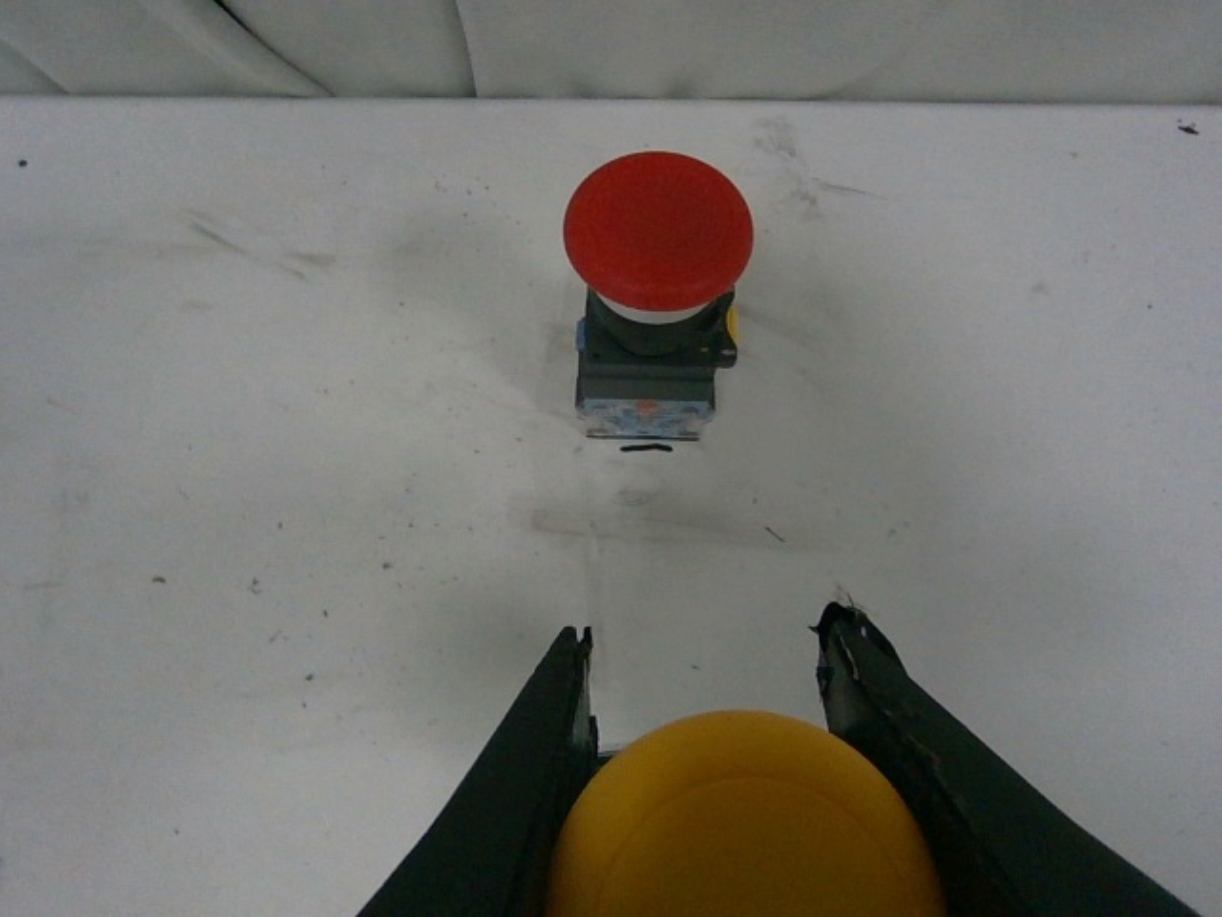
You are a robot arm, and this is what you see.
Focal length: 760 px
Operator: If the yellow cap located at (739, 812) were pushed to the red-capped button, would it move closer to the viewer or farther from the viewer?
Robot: Farther.
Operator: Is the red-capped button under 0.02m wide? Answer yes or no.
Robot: No.
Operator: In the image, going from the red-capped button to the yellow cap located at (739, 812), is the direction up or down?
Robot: Down.
